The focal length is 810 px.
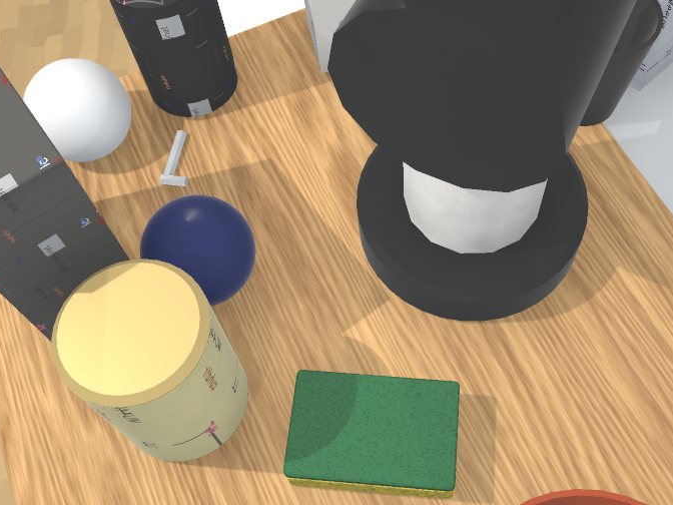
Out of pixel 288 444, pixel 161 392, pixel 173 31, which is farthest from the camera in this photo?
pixel 173 31

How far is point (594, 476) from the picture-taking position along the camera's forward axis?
43.7 cm

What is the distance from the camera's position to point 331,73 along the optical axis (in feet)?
1.145

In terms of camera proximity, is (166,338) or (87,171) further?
(87,171)

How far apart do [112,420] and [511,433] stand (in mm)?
214

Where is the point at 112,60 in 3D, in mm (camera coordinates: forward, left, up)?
(1483, 402, 345)

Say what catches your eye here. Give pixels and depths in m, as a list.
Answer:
- ball [202,243]: 0.451 m
- sponge [374,434]: 0.431 m
- can [151,359]: 0.371 m

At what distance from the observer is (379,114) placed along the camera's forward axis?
0.358 meters

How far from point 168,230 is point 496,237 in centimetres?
18.2

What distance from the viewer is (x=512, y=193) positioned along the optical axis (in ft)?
1.360

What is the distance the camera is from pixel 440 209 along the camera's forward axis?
1.434 feet

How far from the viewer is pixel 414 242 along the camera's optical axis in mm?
473

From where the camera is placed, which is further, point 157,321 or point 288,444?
point 288,444

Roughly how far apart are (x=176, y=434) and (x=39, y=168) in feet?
0.486

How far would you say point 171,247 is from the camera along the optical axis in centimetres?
45.2

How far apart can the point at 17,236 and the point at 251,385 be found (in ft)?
0.542

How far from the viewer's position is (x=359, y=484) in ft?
1.403

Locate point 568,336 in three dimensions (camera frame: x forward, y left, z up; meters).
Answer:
(0.476, -0.137, -0.050)
